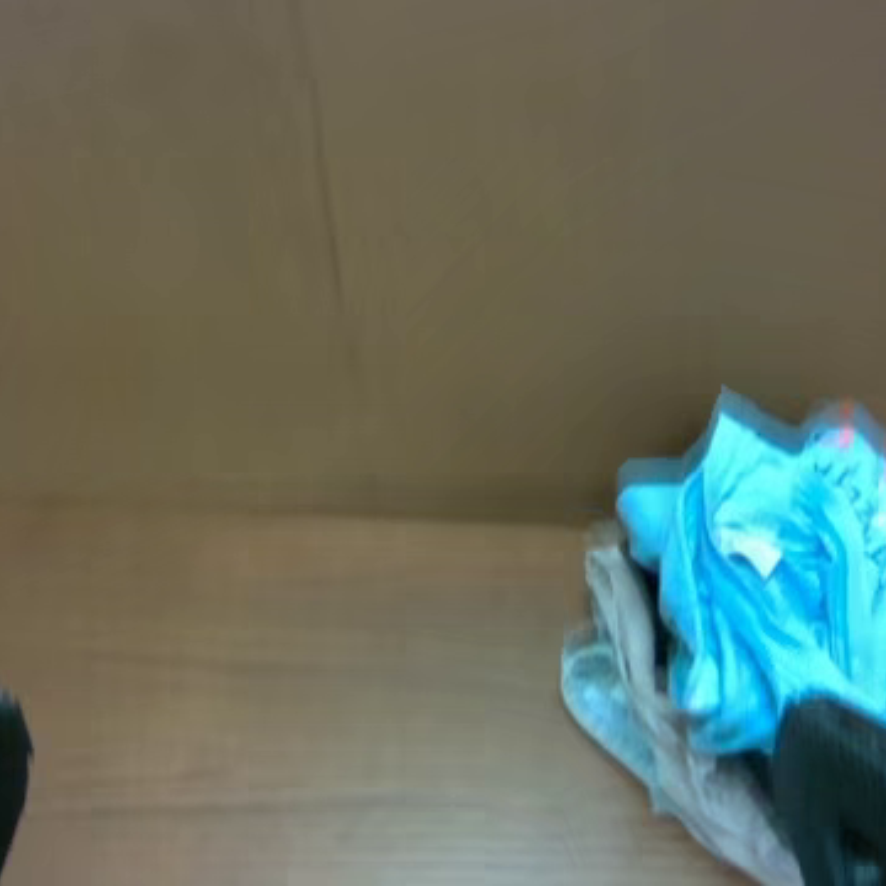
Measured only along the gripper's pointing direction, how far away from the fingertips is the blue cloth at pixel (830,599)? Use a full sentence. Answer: Depth-wise, along the approach, the blue cloth lies in front of the fingers by 306 millimetres.
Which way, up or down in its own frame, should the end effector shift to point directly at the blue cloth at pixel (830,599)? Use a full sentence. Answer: In the tool frame, the vertical direction toward the blue cloth at pixel (830,599) is down.
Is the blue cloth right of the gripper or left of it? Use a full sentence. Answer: To reach the blue cloth, the hand has to go right.
